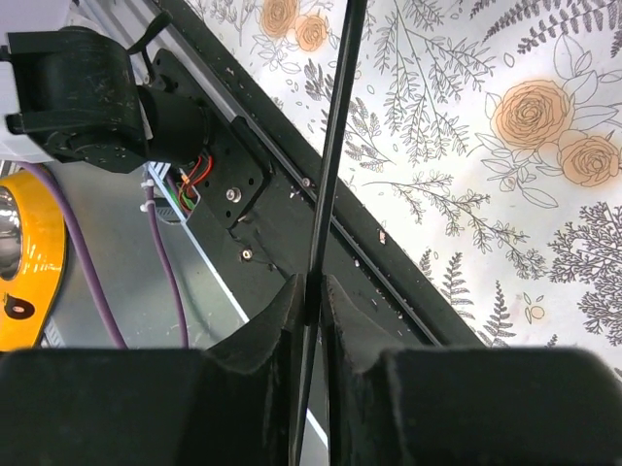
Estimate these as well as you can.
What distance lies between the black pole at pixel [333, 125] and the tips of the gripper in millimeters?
62
